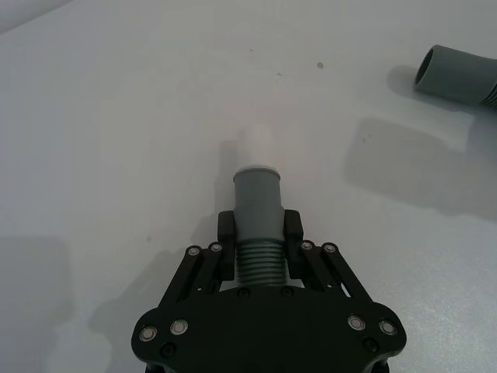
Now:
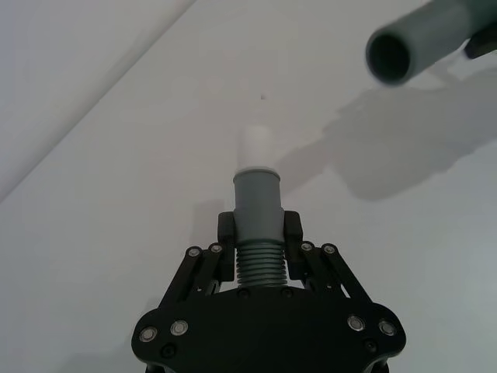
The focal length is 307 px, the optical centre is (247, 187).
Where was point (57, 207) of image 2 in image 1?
out of view
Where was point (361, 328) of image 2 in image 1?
on the gripper
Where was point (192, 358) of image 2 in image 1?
on the gripper
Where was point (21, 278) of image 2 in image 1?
out of view
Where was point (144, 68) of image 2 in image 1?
out of view
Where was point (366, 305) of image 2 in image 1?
on the gripper
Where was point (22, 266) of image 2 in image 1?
out of view
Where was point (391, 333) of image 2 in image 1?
on the gripper
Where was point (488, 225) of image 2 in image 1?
out of view
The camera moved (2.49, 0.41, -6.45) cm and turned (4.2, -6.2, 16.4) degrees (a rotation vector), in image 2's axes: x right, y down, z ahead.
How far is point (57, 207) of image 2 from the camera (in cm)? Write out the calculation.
Match in image 1: out of view, so can't triangulate
Depth by eye ≈ 20.6 cm
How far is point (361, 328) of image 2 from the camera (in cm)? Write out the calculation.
Match in image 1: it moves with the camera, so can't triangulate
Depth by eye ≈ 8.8 cm
